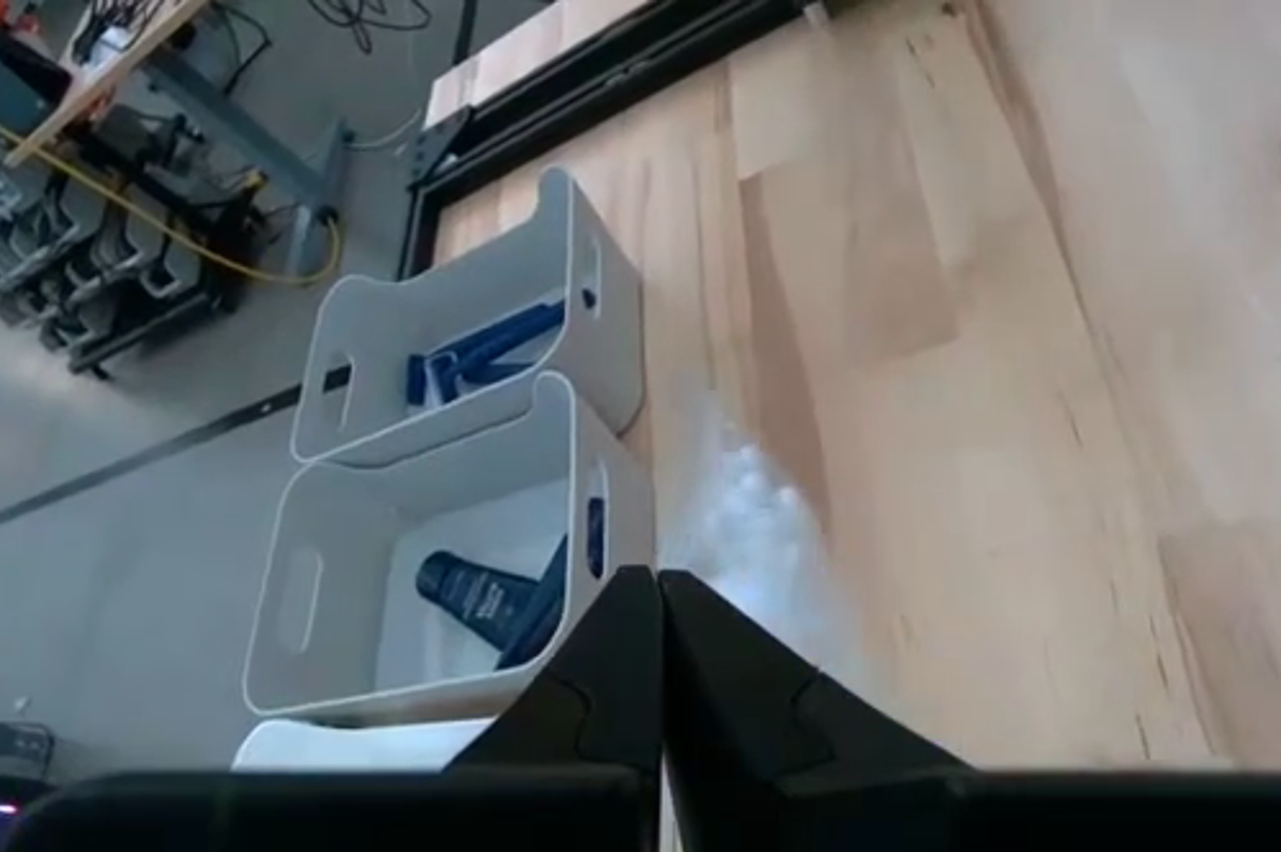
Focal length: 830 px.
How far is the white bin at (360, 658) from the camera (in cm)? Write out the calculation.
Actual span: about 21.5 cm
Edge pixels: (250, 645), (648, 492)
Span in pixels = sqrt((648 - 250)^2 + (645 - 492)^2) = 426 px
Depth = focal length * actual span / span in pixels = 830 * 21.5 / 426 = 41.9 cm
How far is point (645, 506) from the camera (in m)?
0.404
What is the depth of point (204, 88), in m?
2.391
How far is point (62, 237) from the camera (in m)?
2.461
